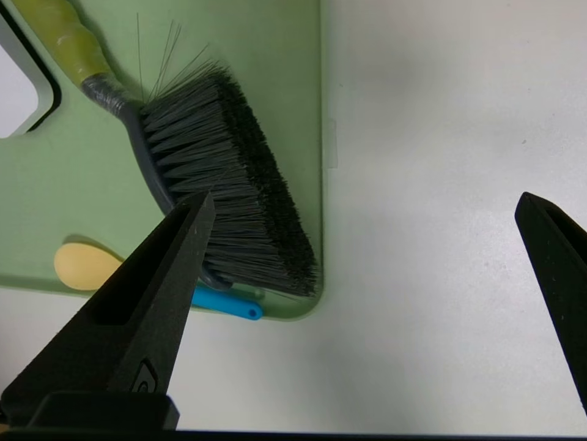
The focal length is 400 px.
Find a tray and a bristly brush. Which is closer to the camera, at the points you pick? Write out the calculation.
Tray: at (39, 188), depth ~ 31.9 cm
Bristly brush: at (202, 152), depth ~ 23.2 cm
Comparison: 23.2 < 31.9
Closer: bristly brush
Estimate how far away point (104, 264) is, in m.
0.322
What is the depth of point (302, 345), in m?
0.307
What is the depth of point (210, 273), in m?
0.256
